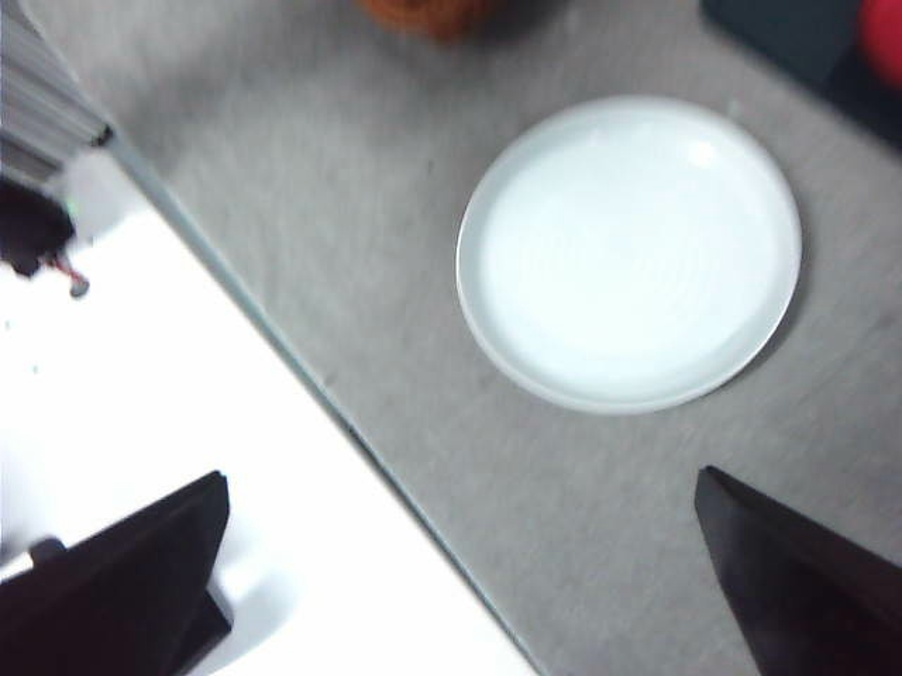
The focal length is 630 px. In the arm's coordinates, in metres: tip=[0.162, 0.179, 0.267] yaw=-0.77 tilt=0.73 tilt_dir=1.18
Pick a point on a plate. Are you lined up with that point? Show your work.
Plate: at (630, 238)
Where the gripper would land if it went straight down: (599, 515)
Offset right in the image ≈ 0.026 m
Offset up in the image ≈ 0.155 m
Image right, in the arm's axes = (cos(yaw), sin(yaw)) = (cos(-0.77), sin(-0.77)) = (0.718, -0.696)
Image up, in the arm's axes = (-sin(yaw), cos(yaw)) = (0.696, 0.718)
Move = offset right × image right + offset up × image up = 0.026 × (0.718, -0.696) + 0.155 × (0.696, 0.718) = (0.127, 0.093) m
Target = tip + move = (0.162, 0.179) + (0.127, 0.093) = (0.289, 0.272) m
Length of the move = √(0.127² + 0.093²) = 0.157 m
Lined up (within 0.02 m)? 0.157 ≥ 0.02, so no
